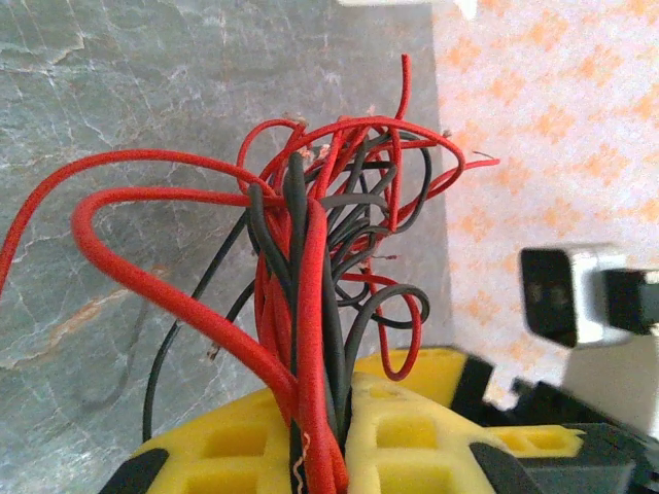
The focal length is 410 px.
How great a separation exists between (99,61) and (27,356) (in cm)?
11.3

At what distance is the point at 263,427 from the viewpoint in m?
0.069

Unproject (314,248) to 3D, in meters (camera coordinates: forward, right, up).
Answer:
(0.071, -0.002, 0.000)

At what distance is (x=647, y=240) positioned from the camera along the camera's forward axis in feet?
1.841

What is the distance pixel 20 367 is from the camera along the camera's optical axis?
0.130 m

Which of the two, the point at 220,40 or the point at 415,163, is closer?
the point at 220,40

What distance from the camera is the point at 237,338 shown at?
62 mm

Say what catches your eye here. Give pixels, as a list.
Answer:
- cables (340, 206)

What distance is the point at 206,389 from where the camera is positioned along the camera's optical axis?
0.198 meters

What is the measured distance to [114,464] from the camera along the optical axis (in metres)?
0.156

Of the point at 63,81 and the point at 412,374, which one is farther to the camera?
the point at 412,374

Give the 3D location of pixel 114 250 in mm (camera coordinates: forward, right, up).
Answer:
(160, -83, -1)

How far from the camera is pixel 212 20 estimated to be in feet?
0.701

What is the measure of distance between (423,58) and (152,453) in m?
0.615

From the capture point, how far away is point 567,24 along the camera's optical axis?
1.950ft

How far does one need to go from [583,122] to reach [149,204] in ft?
2.100

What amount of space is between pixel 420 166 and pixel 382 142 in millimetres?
393

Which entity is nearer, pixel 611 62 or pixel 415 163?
pixel 415 163
